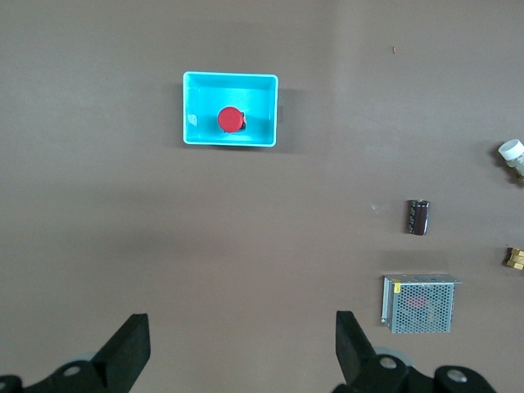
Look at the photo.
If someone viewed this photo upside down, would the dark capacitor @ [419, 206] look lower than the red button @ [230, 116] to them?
No
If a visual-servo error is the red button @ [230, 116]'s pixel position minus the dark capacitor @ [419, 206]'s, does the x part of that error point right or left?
Left
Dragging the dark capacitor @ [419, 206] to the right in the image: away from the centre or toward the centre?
Away from the centre
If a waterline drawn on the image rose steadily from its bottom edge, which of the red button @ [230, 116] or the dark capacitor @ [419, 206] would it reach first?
The dark capacitor
